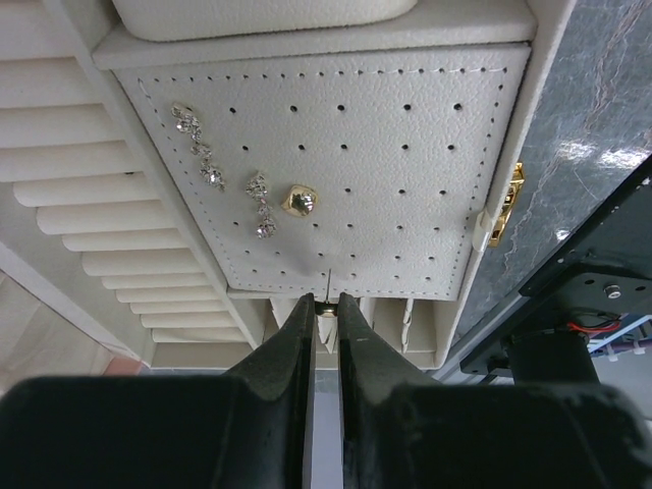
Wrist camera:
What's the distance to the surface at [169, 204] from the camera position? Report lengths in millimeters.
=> It's about 129 millimeters away.
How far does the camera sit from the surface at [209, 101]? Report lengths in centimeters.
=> The camera is 10.1 centimeters from the surface at [209, 101].
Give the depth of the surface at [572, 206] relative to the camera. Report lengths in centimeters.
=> About 23.2 centimeters from the camera.
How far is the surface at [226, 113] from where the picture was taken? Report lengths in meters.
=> Roughly 0.103 meters.
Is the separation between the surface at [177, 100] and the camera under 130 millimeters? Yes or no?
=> yes
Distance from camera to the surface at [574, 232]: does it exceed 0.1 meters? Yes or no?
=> yes
